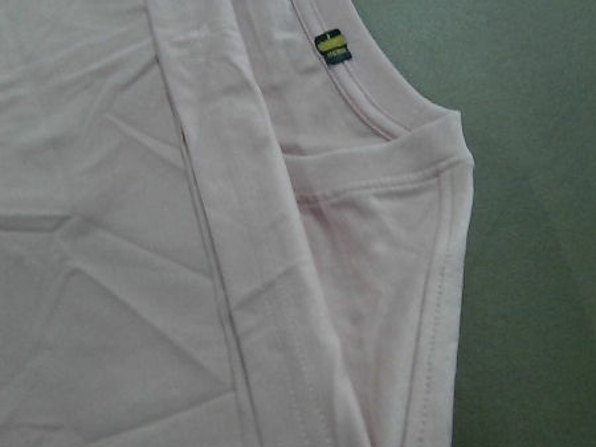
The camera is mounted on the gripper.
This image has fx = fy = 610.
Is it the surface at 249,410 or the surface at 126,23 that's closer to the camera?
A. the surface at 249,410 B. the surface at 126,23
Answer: A
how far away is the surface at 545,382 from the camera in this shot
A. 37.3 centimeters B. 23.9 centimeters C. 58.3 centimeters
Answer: B
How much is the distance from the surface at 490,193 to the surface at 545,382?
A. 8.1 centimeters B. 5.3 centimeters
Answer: A
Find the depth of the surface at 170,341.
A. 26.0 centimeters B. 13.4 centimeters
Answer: A
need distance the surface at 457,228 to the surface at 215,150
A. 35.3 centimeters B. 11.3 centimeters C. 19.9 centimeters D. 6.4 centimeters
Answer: B
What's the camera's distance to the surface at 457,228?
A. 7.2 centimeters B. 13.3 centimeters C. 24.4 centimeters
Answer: C
